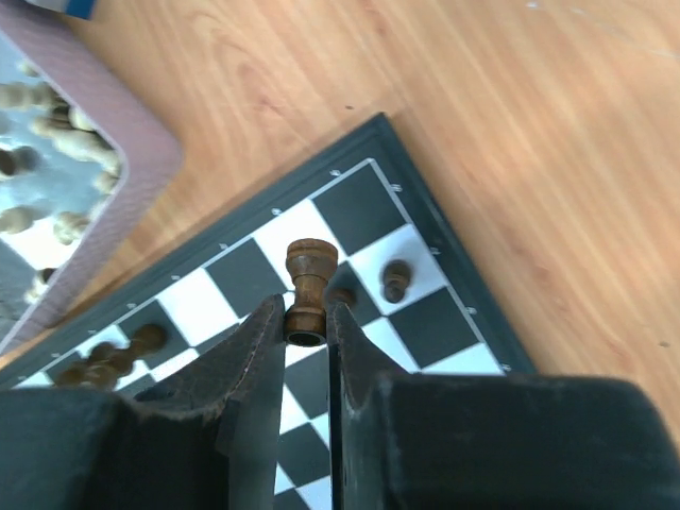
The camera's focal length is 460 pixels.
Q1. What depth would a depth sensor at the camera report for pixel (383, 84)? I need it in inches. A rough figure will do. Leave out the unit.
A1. 9

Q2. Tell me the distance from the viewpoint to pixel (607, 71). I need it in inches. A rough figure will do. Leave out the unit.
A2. 8

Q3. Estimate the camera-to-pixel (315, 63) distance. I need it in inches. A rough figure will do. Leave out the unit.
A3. 9

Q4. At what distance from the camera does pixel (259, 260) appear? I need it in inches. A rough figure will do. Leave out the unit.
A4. 9

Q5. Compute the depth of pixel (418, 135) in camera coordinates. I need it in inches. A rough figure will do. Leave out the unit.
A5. 9

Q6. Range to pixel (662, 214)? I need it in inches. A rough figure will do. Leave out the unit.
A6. 9

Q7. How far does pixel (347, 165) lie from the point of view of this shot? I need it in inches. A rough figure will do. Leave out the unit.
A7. 9

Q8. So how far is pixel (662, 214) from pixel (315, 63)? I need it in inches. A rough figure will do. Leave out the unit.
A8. 7

